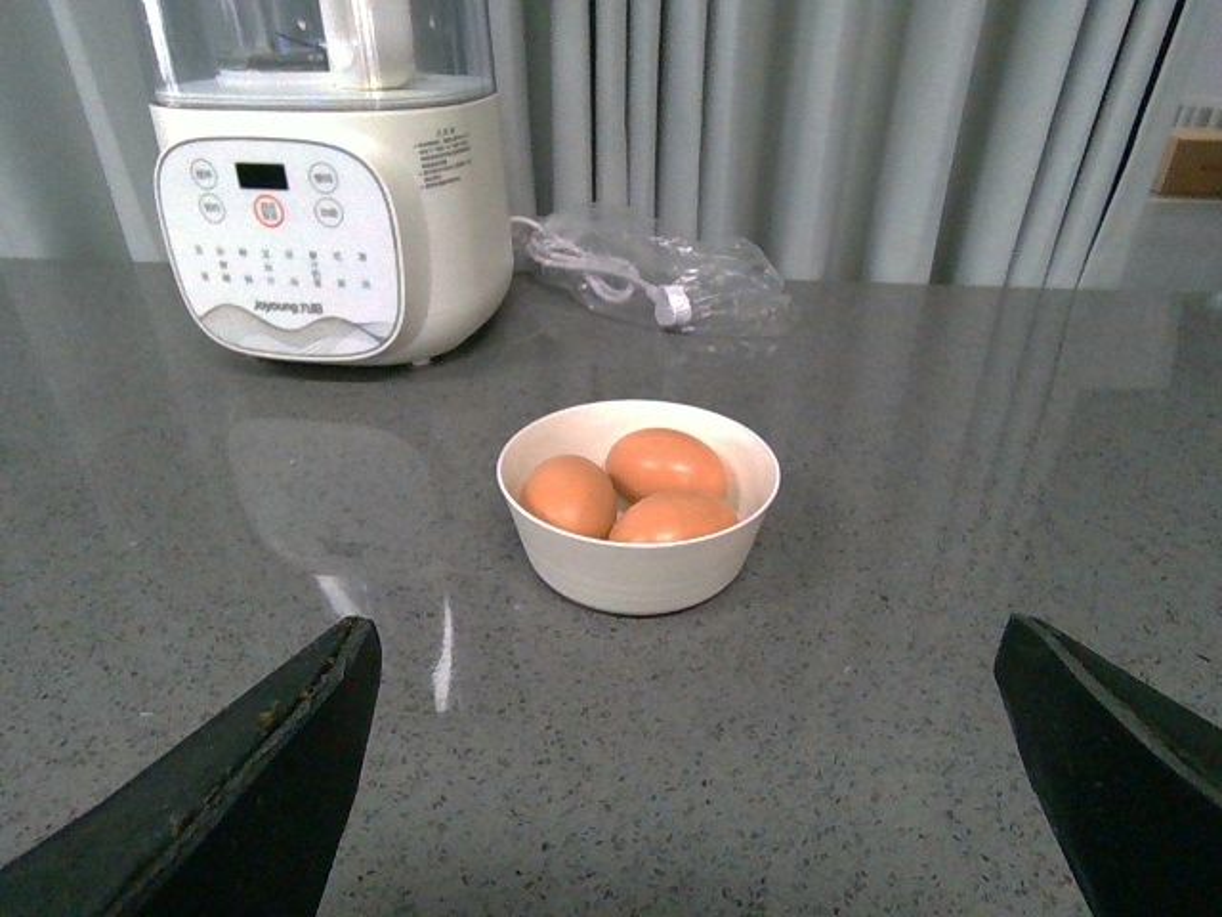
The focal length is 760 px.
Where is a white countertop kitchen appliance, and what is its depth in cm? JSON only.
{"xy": [333, 209], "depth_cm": 43.2}
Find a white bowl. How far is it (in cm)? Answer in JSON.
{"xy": [617, 577], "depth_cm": 28.7}
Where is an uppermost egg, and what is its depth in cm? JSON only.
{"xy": [652, 459], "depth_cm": 34.3}
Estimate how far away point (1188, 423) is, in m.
0.46
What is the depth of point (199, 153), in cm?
42.7
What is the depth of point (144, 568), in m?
0.33
